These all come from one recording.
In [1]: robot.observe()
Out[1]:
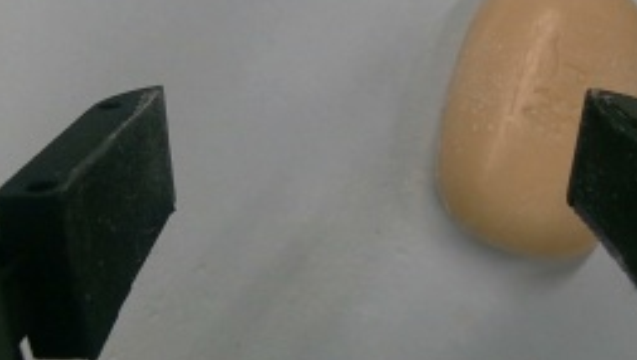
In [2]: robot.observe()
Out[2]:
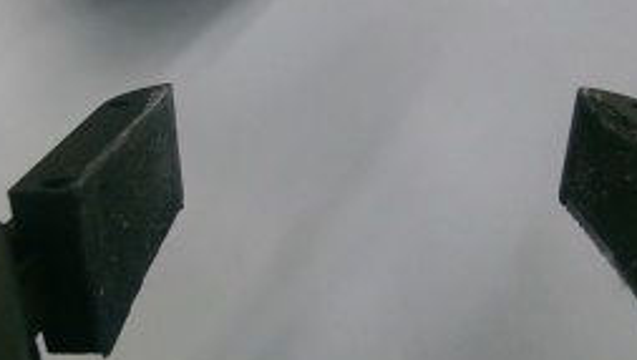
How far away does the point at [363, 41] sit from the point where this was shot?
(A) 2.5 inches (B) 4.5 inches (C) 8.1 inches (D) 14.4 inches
C

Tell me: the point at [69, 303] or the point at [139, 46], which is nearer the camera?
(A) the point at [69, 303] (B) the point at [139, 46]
A

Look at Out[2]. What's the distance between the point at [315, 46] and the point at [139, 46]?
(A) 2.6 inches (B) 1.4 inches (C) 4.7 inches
A

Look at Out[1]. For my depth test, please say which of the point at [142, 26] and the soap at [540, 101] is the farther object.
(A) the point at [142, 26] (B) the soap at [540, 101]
A

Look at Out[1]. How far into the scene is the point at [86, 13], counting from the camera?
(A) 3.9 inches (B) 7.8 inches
B

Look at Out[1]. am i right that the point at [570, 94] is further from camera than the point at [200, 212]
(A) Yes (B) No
B

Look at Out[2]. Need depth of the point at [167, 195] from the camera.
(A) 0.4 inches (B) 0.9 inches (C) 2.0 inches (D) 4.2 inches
D

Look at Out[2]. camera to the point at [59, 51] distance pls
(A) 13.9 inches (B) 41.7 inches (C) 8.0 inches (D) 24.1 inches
C

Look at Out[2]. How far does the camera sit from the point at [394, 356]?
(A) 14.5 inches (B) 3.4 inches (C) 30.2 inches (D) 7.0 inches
D

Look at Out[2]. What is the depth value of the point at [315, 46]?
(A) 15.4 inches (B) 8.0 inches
B

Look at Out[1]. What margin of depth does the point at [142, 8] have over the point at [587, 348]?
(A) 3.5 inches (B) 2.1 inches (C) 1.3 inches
C

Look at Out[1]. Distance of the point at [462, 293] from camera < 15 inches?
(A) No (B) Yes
B

